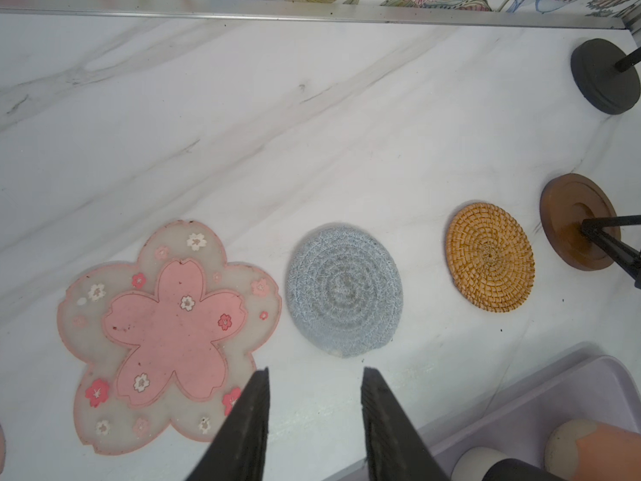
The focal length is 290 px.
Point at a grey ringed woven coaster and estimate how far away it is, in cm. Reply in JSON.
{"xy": [342, 276], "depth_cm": 25.6}
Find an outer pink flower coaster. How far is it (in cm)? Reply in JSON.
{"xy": [164, 321], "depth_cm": 21.7}
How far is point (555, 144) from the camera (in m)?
0.376
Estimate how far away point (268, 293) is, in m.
0.241
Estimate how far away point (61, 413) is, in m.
0.191
